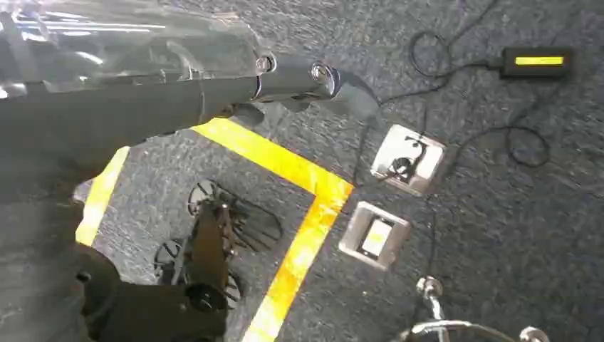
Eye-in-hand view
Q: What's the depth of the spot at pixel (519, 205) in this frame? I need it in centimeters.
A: 59.7
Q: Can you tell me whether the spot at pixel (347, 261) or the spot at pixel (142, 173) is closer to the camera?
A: spot at pixel (347, 261)
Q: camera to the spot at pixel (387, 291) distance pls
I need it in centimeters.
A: 65.8
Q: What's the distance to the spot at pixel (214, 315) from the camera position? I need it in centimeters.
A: 31.5
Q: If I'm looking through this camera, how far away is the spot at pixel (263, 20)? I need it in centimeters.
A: 69.4
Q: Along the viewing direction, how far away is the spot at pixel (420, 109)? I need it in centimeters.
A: 63.1
